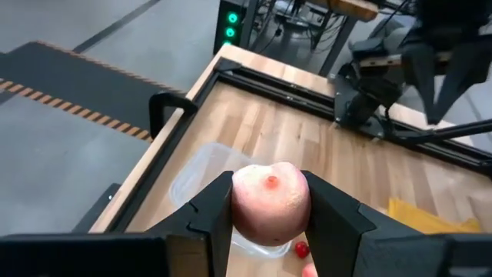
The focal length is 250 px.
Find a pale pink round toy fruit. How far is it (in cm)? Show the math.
Pixel: (270, 188)
Endpoints: (267, 166), (274, 245)
Span in pixels = √((274 − 267)² + (245 − 166)²) = 79 px
True span ≈ 2.8 cm
Distance from the camera = focal length × true span / span in pixels = 250 × 2.8 / 79 = 8.9 cm
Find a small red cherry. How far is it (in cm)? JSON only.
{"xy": [301, 248], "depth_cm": 38.2}
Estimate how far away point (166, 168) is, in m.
0.44
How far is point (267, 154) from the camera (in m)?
0.51
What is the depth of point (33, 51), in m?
1.80
